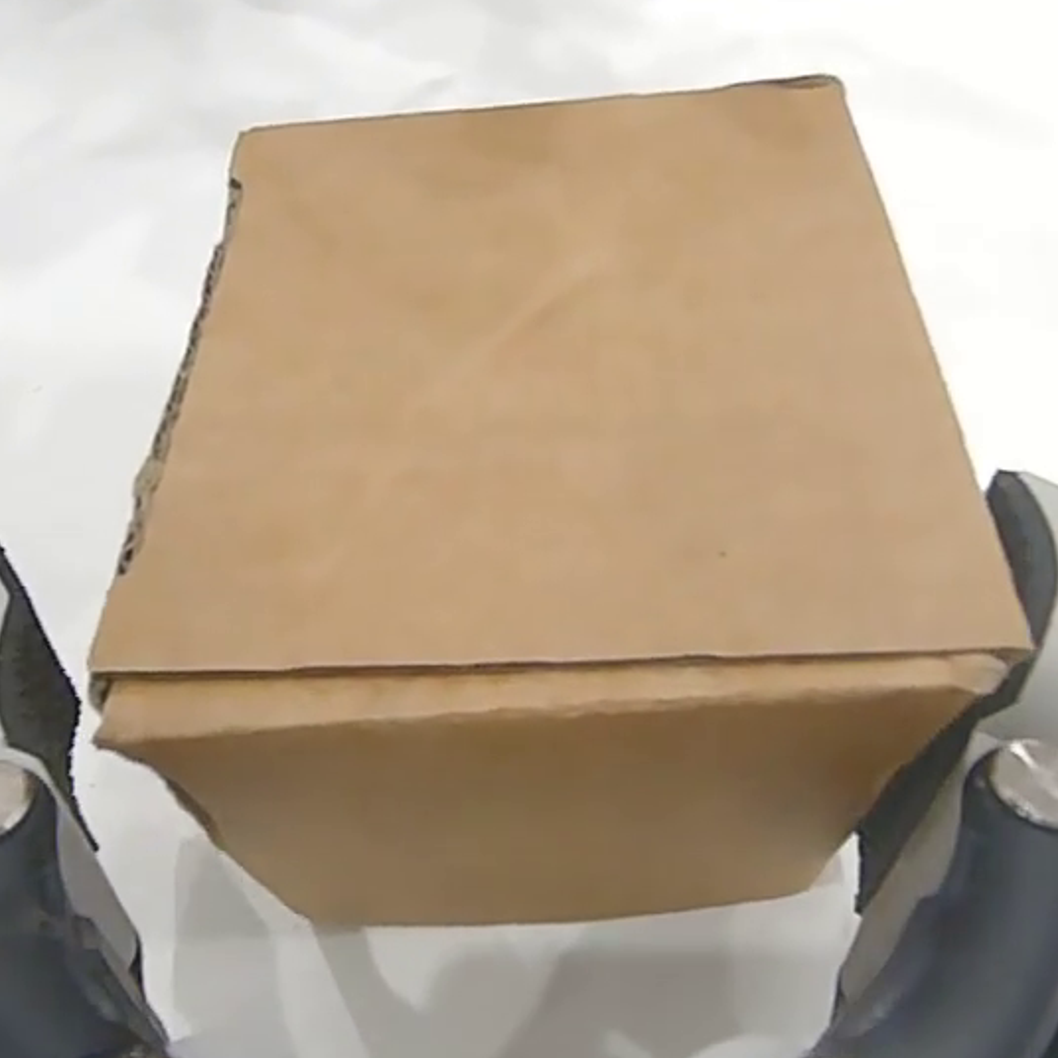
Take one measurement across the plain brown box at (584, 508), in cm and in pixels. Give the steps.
Actual size ≈ 8.0 cm
Endpoints: (127, 550), (974, 474)
Apparent size = √((974 - 127)² + (550 - 474)²) = 850 px
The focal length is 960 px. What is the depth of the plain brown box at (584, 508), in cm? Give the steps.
Distance = focal length · actual size / apparent size = 960 · 8.0 / 850 = 9.0 cm
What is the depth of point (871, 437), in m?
0.091
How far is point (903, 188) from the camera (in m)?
0.242
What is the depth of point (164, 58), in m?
0.300
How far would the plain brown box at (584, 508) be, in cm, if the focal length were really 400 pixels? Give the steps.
Distance = focal length · actual size / apparent size = 400 · 8.0 / 850 = 3.8 cm
